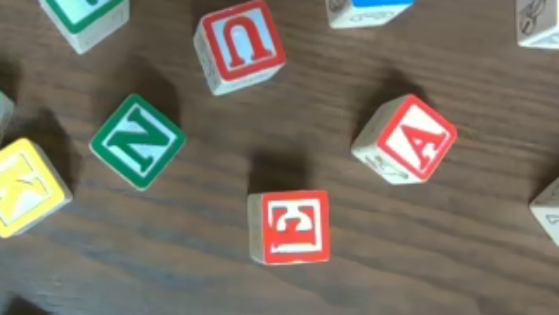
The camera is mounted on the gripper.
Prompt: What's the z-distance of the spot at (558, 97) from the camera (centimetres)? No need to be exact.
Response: Roughly 31 centimetres.

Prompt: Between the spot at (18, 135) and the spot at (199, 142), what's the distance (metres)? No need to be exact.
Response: Around 0.08 metres.

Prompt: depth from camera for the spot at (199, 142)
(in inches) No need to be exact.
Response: Roughly 10 inches.

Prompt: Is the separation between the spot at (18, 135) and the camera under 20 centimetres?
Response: no

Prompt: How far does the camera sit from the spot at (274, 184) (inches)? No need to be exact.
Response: 11 inches.

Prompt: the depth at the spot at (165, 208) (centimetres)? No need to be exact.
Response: Somewhere near 26 centimetres.

